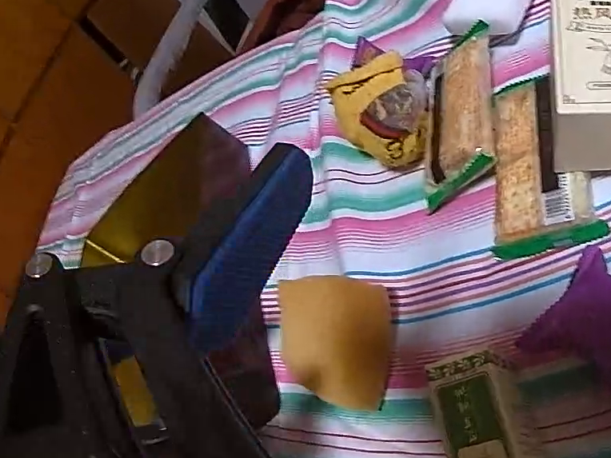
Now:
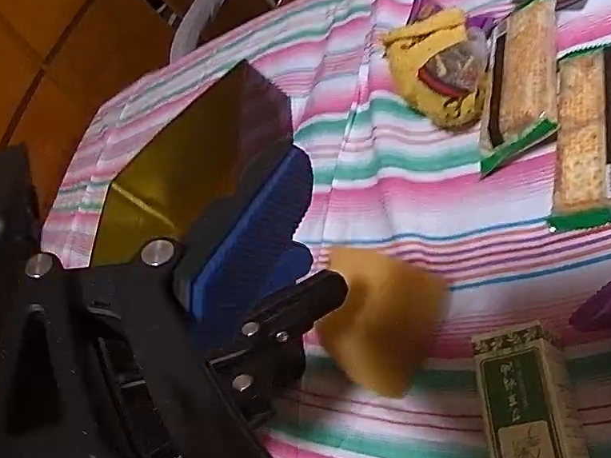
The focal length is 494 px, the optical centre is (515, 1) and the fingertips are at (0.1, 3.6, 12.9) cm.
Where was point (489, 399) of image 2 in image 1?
[446, 423]
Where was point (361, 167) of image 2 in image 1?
[316, 210]
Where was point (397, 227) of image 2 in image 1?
[352, 266]
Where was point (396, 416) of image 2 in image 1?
[364, 445]
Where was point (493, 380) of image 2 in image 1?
[449, 404]
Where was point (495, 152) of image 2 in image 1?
[439, 188]
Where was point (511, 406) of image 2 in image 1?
[467, 428]
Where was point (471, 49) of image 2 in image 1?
[409, 91]
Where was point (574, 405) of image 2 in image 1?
[531, 425]
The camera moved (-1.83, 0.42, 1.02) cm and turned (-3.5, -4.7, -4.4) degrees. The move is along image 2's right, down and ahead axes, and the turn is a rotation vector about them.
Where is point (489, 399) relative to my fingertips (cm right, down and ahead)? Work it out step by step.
Match in image 1: (446, 423)
Lens distortion: too large to triangulate
Depth ≈ 14.5 cm
Right of the camera ≈ -1.0 cm
Down from the camera ≈ 15.5 cm
Offset = (right, down, depth) - fingertips = (-1.0, 15.5, 14.5) - (0.1, 3.6, 12.9) = (-1.1, 11.9, 1.6) cm
Between the fingers? no
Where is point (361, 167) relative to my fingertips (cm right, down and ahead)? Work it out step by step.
Match in image 1: (316, 210)
Lens distortion: too large to triangulate
Depth ≈ 30.4 cm
Right of the camera ≈ -10.2 cm
Down from the camera ≈ 11.1 cm
Offset = (right, down, depth) - fingertips = (-10.2, 11.1, 30.4) - (0.1, 3.6, 12.9) = (-10.3, 7.5, 17.5) cm
Between the fingers? no
